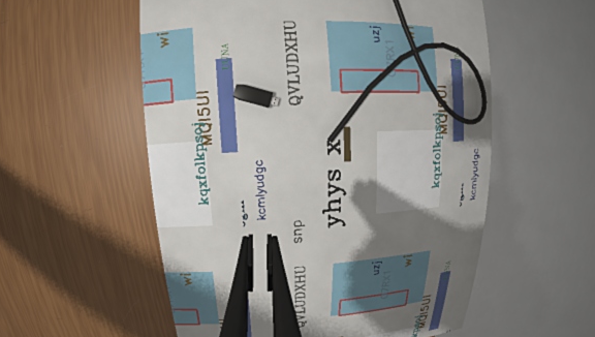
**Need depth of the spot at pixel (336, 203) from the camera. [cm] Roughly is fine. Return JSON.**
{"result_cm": 33}

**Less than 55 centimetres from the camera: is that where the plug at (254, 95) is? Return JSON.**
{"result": true}

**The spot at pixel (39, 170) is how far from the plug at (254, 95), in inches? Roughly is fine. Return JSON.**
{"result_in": 10}

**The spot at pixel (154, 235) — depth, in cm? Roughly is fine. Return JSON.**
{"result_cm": 31}

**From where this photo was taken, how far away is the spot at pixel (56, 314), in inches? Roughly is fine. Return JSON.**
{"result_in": 12}

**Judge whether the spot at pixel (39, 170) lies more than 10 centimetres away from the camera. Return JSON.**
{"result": true}

